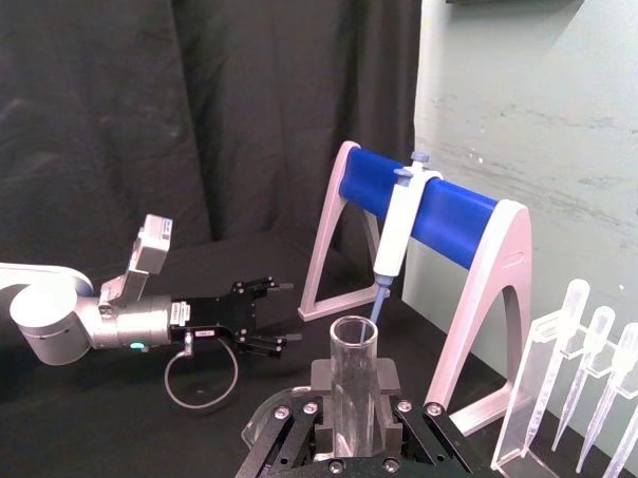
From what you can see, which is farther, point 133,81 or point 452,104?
point 452,104

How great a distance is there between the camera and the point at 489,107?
0.82 metres

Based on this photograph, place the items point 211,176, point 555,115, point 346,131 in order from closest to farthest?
point 555,115 < point 211,176 < point 346,131

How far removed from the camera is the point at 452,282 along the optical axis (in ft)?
3.35

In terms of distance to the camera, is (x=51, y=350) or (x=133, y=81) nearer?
(x=51, y=350)

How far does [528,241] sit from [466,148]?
0.56m

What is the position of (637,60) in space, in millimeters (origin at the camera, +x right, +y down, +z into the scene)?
(455, -256, 590)

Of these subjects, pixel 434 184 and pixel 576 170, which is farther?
pixel 576 170

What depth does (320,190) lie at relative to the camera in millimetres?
993

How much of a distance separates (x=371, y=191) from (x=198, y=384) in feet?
1.11

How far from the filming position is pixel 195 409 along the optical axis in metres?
0.51

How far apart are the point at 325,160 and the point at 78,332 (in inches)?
25.56

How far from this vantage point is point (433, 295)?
110.1 cm

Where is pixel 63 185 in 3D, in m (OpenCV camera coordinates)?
(-0.461, -0.098, 0.751)

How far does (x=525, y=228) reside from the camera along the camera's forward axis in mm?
370

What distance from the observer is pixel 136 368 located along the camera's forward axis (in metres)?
0.57

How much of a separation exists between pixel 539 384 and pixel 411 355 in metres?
0.24

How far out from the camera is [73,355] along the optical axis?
45.8 cm

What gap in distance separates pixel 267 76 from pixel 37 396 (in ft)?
2.18

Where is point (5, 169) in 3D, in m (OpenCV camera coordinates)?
(-0.530, -0.118, 0.702)

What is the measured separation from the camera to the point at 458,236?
1.346ft

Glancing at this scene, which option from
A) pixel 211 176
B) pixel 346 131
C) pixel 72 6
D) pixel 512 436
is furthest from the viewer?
pixel 346 131

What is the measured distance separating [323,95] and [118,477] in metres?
0.76
